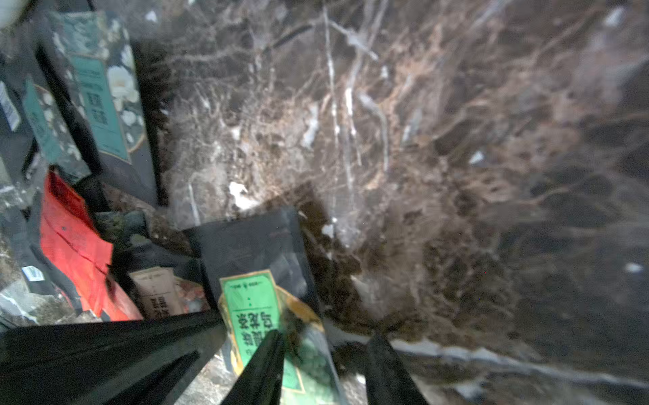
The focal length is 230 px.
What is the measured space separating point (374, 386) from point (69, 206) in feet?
0.673

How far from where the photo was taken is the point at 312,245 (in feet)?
0.323

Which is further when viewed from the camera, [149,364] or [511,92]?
[149,364]

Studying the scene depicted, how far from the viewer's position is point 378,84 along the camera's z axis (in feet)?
0.247

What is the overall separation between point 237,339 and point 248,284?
3.2 cm

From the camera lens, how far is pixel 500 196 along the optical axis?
0.222 ft

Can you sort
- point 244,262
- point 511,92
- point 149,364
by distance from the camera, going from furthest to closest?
point 244,262 > point 149,364 > point 511,92

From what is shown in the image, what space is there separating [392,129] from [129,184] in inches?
6.23

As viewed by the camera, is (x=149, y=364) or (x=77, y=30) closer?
(x=149, y=364)

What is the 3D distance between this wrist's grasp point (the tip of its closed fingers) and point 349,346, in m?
0.015

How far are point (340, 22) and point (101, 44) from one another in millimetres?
116

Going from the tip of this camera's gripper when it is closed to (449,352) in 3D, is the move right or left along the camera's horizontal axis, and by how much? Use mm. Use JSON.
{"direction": "right", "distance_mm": 47}

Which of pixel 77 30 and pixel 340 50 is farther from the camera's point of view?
pixel 77 30

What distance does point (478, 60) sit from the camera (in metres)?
0.063

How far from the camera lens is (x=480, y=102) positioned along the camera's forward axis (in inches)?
2.57

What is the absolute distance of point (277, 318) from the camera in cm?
10.6

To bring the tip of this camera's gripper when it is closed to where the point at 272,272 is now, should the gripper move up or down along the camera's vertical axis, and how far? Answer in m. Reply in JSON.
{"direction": "up", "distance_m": 0.023}

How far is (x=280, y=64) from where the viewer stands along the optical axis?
8.7 cm

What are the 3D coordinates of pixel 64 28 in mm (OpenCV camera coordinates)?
(-134, -87, 119)

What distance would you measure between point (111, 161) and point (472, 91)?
0.189 meters

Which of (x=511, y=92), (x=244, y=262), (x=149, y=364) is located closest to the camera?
(x=511, y=92)

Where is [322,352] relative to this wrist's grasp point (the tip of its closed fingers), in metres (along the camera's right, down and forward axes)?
(0.000, 0.009, 0.005)

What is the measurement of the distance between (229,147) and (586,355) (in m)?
0.145

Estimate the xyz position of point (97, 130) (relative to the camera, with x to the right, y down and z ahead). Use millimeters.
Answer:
(-132, -42, 134)

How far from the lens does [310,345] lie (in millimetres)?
101

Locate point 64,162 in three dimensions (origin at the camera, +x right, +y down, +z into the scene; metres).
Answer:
(-0.181, -0.030, 0.160)

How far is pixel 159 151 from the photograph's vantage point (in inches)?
4.99
